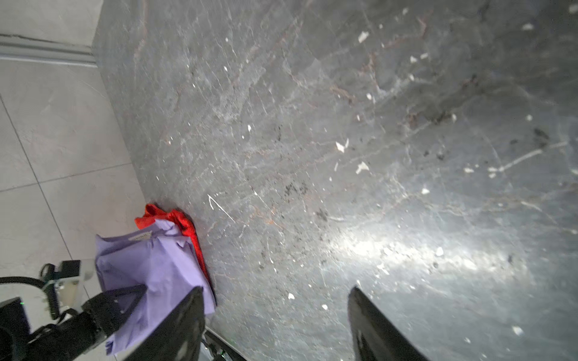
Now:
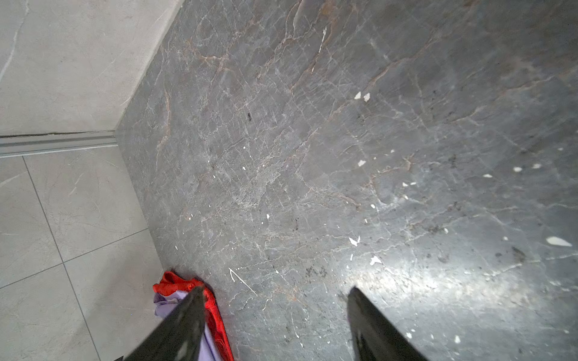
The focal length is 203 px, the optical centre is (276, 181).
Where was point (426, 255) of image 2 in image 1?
[423, 153]
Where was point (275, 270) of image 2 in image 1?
[254, 191]
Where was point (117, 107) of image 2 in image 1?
[92, 11]
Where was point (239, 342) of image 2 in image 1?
[216, 272]
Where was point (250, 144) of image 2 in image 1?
[234, 33]
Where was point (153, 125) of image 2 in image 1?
[129, 28]
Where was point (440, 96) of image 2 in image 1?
out of view
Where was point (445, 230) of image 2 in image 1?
[453, 117]
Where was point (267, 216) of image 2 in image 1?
[249, 127]
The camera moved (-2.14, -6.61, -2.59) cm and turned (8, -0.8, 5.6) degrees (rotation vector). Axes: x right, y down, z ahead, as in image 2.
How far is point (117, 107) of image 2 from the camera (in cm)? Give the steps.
Match in image 1: (92, 11)
Lens distortion: small, but non-square pixels can throw off triangulation
Depth by eye ≈ 50.3 cm
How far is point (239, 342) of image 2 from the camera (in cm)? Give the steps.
Match in image 1: (216, 272)
Lens distortion: small, but non-square pixels can throw off triangulation
Depth by eye ≈ 40.1 cm
